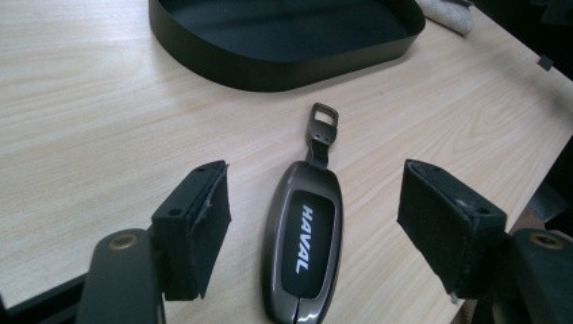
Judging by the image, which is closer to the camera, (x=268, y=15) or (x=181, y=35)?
(x=181, y=35)

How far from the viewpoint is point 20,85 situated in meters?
0.160

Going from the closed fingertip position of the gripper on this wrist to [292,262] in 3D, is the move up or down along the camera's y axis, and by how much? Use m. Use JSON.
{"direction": "down", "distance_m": 0.040}

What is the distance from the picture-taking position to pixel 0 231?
0.123m

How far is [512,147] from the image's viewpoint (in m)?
0.288

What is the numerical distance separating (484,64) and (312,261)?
0.385m

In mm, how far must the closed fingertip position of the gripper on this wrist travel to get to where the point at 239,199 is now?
65

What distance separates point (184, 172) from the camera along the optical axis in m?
0.164

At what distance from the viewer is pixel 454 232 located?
0.073 metres

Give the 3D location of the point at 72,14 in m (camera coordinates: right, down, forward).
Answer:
(-0.147, -0.102, 0.200)

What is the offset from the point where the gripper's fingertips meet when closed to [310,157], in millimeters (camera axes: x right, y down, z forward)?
(5, -11, 67)

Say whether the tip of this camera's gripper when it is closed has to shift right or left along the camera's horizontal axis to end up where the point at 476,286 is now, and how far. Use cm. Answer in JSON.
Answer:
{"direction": "right", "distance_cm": 3.7}

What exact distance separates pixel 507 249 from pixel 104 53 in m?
0.229

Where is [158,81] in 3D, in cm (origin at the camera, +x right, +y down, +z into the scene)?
(-8.4, -5.3, 19.2)

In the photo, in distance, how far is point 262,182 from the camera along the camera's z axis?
0.577 ft

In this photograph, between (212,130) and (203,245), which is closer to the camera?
(203,245)

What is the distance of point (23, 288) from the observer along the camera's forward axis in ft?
0.379

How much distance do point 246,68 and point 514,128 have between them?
29.4cm

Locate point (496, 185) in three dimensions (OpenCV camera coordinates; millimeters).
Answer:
(177, 20, 246)

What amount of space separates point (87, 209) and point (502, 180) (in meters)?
0.304

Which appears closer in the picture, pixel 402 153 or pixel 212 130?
pixel 212 130

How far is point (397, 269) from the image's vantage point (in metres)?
0.172

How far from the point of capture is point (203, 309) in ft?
0.428

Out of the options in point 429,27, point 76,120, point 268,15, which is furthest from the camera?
point 429,27

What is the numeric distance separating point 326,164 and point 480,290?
4.52 inches

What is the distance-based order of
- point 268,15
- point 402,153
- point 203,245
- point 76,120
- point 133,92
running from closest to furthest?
point 203,245, point 76,120, point 133,92, point 402,153, point 268,15

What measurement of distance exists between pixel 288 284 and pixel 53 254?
0.335 feet
